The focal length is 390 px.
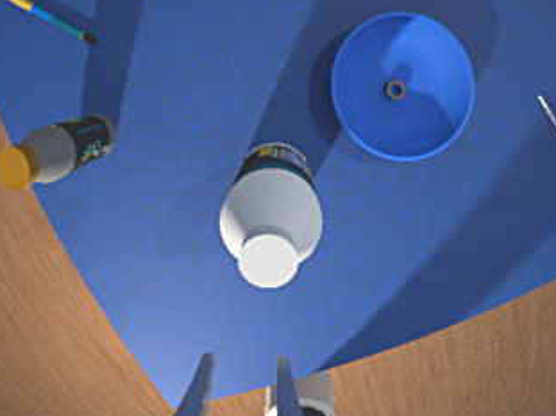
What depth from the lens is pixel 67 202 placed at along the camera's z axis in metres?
0.366

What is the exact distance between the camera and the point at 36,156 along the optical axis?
0.225 meters

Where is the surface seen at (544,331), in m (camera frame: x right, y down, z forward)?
(1.083, 0.488, 1.273)

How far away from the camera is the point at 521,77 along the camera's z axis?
1.042 feet

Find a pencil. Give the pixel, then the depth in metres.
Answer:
(50,18), 0.298 metres

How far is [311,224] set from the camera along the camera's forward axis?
0.754 feet

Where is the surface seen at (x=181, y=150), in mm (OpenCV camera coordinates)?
(-88, -53, 349)

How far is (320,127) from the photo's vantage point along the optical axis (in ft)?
1.117

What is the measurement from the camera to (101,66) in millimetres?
322

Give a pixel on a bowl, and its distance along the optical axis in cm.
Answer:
(422, 77), 31.9 cm

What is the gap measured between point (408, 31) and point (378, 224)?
18.2 centimetres

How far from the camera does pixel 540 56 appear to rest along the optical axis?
1.014 ft

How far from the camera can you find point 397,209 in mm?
364

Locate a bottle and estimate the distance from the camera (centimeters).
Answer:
[269,211], 21.4 centimeters
